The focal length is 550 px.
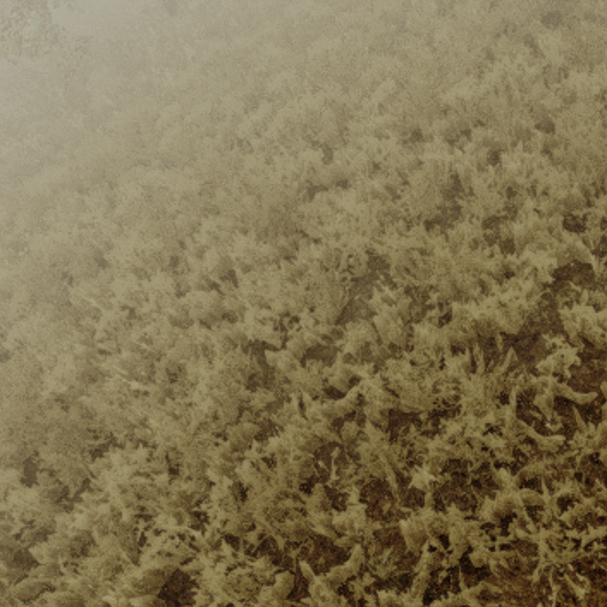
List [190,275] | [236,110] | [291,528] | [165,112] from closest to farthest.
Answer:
[291,528] → [190,275] → [236,110] → [165,112]

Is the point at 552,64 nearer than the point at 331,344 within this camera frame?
No

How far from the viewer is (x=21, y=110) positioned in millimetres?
12222

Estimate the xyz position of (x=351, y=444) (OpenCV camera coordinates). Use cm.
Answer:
(43, 116, 467)

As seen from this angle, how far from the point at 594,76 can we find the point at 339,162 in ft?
10.1

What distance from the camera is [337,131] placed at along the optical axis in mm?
7404

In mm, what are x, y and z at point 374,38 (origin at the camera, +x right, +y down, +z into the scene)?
(1107, -4102, 8162)

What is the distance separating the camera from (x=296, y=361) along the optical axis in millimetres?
5258

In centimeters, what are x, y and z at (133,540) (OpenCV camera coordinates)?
(-133, 192, 497)

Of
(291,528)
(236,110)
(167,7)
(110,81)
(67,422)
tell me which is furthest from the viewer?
(167,7)

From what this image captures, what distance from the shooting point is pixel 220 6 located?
37.9ft

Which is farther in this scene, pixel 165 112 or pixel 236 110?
pixel 165 112

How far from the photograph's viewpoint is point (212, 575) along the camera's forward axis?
4068 mm

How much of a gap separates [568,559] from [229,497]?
8.27 ft

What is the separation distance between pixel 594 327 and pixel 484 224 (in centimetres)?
184

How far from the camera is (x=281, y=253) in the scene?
651cm

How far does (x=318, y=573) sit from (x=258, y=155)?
5093mm

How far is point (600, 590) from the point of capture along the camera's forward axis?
325cm

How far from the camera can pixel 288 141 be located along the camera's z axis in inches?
301

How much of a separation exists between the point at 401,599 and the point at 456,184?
4.18 metres

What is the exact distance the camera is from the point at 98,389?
6.27 meters

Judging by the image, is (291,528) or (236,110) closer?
(291,528)

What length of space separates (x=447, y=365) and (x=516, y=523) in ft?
4.21
